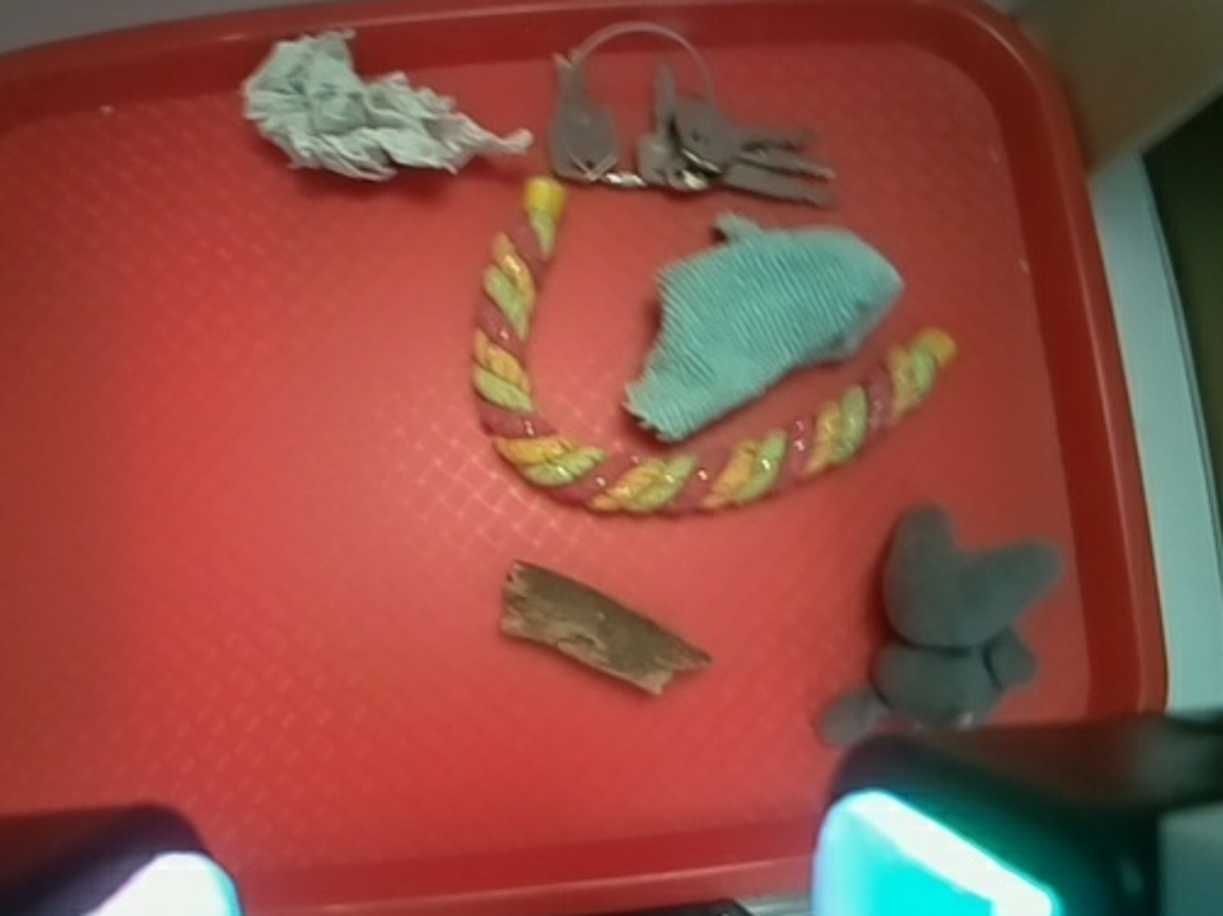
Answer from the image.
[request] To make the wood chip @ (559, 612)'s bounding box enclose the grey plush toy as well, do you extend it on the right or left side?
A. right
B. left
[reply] A
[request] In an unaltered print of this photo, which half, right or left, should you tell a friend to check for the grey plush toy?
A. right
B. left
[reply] A
